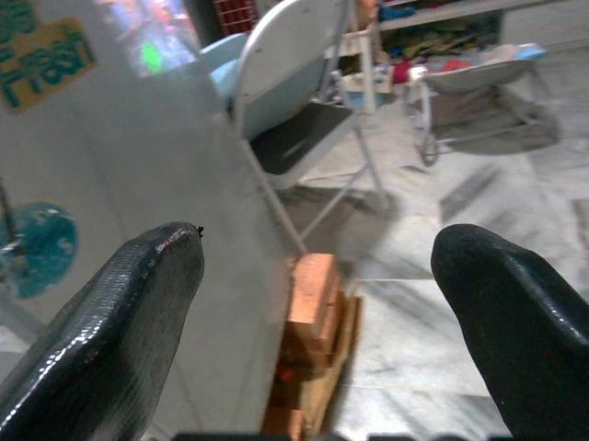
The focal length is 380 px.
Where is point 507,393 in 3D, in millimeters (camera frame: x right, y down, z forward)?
(41, 34, 73)

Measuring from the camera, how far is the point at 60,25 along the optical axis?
1.087 feet

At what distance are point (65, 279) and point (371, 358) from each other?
75.7cm

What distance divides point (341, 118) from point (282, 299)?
1.735ft

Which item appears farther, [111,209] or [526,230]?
[526,230]

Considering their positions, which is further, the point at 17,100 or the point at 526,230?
the point at 526,230

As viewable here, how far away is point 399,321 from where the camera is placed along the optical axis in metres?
0.961

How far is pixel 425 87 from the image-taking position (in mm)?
1350

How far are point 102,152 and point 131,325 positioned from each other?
1.171 feet

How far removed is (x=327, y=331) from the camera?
855 mm

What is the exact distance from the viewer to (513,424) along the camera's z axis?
0.072 meters

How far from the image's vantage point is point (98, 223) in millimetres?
352

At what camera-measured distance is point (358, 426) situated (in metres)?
0.801

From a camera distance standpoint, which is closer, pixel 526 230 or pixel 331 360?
pixel 331 360

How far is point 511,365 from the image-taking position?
0.233ft

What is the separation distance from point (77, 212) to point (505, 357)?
351 millimetres

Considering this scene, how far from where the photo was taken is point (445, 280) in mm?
97

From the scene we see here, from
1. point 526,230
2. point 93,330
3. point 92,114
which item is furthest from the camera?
point 526,230

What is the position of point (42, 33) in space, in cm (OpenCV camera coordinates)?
(-21.3, -15.7, 31.4)

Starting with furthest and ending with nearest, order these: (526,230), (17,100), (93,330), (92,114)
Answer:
(526,230)
(92,114)
(17,100)
(93,330)

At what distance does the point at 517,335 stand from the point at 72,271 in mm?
341

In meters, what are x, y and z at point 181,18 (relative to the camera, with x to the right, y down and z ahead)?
(-0.169, -0.296, 0.547)

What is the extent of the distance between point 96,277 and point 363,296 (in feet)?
3.349
